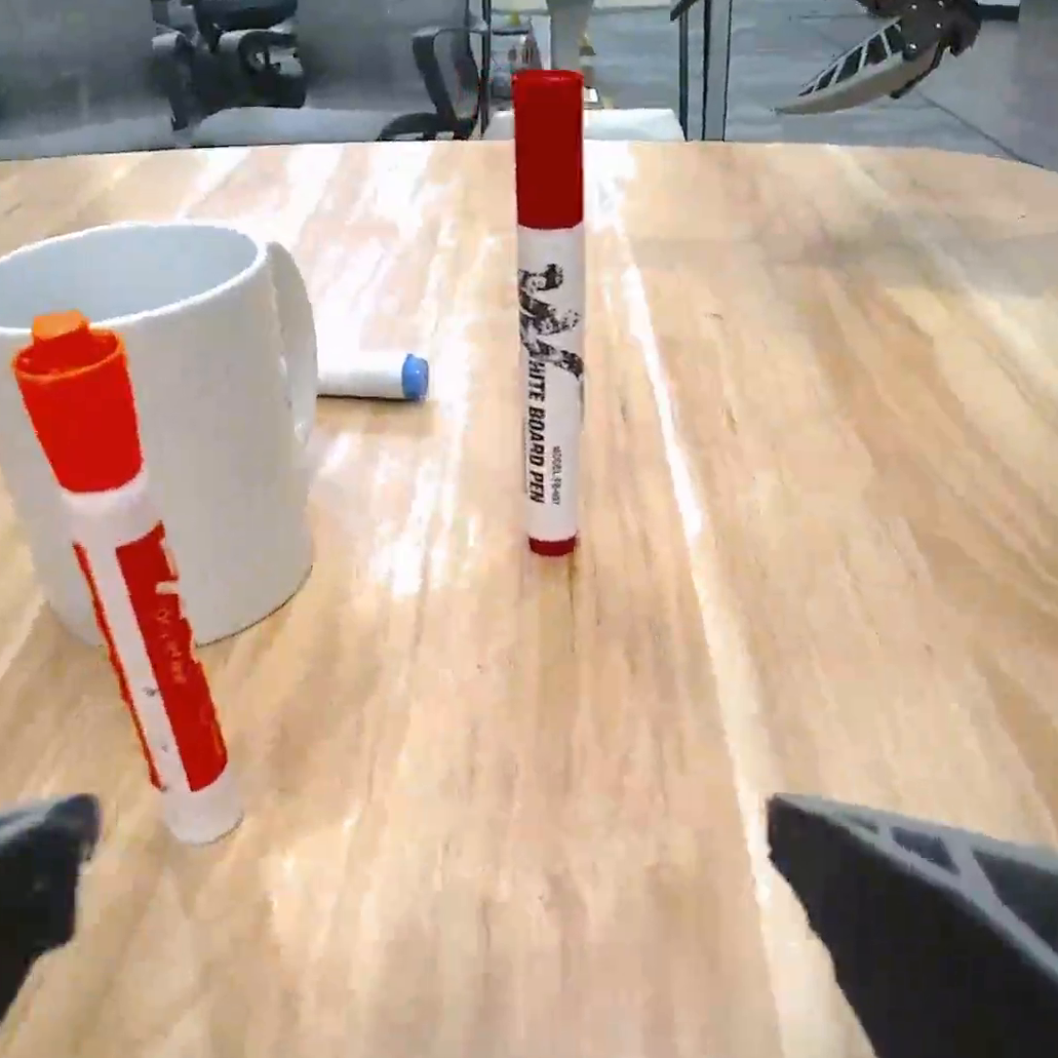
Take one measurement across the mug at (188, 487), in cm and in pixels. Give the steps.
Physical size: about 12.5 cm
Edges: (101, 226), (236, 631)
Size in pixels = sqrt((236 - 101)^2 + (631 - 226)^2) = 427 px
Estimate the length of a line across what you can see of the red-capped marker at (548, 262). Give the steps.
Physical size: about 13.3 cm
Edges: (547, 70), (552, 555)
Size in pixels = sqrt((552 - 547)^2 + (555 - 70)^2) = 485 px
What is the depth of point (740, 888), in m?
0.20
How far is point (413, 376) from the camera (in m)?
0.39
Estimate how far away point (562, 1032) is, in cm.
17.8
